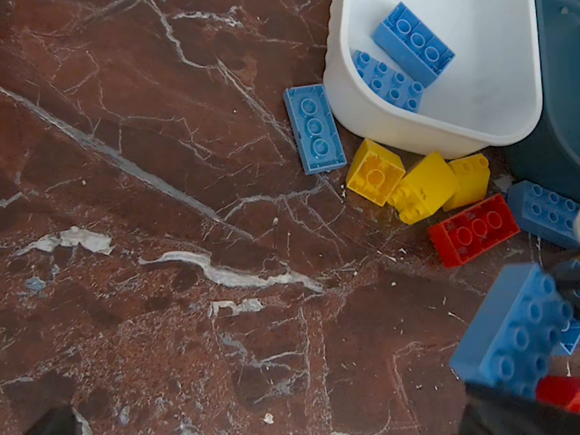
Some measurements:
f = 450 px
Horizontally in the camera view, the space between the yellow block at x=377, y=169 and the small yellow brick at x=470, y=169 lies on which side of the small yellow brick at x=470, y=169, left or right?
Left

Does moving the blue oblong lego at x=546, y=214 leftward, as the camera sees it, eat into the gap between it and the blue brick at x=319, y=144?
Yes

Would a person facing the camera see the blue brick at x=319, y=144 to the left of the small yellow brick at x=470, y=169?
No

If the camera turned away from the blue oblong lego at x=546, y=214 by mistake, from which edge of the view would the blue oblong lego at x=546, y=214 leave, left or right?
Right

